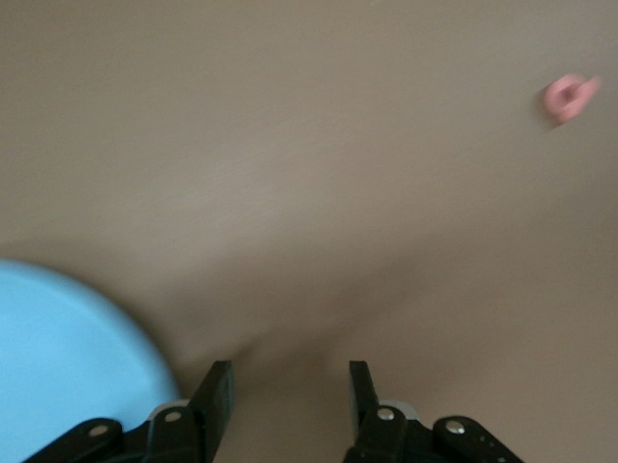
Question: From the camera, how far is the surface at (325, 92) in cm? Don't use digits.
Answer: twenty-three centimetres

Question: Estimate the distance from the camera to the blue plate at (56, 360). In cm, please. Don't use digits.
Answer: nineteen centimetres

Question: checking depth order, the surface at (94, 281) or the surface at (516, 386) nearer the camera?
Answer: the surface at (94, 281)

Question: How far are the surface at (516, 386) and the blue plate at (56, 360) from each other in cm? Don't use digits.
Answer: twenty-six centimetres

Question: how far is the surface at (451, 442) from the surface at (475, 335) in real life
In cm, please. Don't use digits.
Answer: fifteen centimetres

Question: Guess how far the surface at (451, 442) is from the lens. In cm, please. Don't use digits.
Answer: ten centimetres

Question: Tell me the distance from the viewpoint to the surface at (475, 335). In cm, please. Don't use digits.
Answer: twenty-three centimetres

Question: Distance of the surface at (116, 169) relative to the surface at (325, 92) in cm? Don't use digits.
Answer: thirteen centimetres

